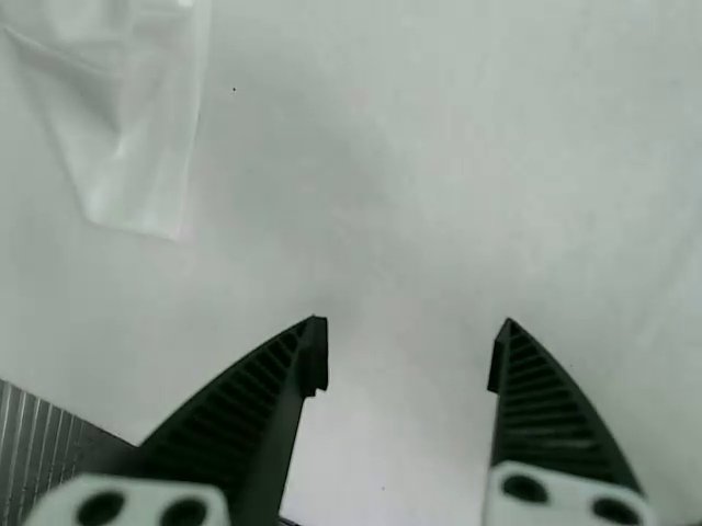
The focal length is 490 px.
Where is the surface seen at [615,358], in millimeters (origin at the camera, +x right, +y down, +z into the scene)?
(94, 34, 177)

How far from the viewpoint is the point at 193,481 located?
8.0 centimetres

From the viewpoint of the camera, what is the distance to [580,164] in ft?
0.545

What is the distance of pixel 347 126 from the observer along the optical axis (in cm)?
18.0

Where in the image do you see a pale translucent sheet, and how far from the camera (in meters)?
(132, 121), 0.196 meters

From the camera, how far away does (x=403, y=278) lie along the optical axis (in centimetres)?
18.8

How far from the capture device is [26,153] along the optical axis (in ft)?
0.697

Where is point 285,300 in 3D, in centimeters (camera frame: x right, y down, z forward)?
(-2.7, 1.5, 20.1)

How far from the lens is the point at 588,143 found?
164 millimetres

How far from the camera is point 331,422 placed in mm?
209

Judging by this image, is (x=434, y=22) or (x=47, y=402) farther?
(x=47, y=402)

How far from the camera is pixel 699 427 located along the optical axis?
0.578 ft

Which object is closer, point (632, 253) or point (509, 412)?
point (509, 412)

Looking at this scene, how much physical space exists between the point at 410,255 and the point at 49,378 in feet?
0.602

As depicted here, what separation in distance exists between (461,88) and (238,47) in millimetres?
82

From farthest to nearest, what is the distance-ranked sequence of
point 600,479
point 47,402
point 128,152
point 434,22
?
point 47,402, point 128,152, point 434,22, point 600,479

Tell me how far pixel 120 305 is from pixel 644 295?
0.683 feet
